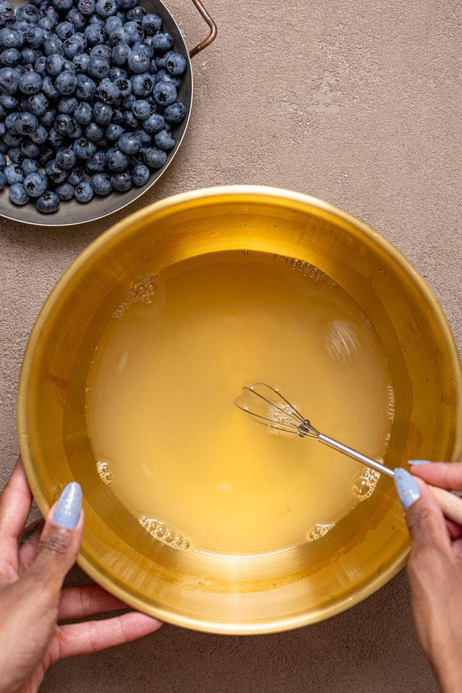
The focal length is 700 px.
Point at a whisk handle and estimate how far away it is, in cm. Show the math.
Position in the image: (355, 455)
Opposite edges: (319, 436), (394, 475)
Span in the image = √((394 − 319)² + (475 − 436)²) = 85 px
Real span ≈ 4.2 cm
Distance = focal length × real span / span in the image = 700 × 4.2 / 85 = 34.6 cm
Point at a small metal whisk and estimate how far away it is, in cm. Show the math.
Position in the image: (293, 421)
Opposite edges: (244, 393), (393, 475)
Span in the image = √((393 − 244)² + (475 − 393)²) = 170 px
Real span ≈ 9.8 cm
Distance = focal length × real span / span in the image = 700 × 9.8 / 170 = 40.4 cm
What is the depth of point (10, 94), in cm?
42.5
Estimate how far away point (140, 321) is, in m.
0.399
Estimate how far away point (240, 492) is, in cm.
39.6
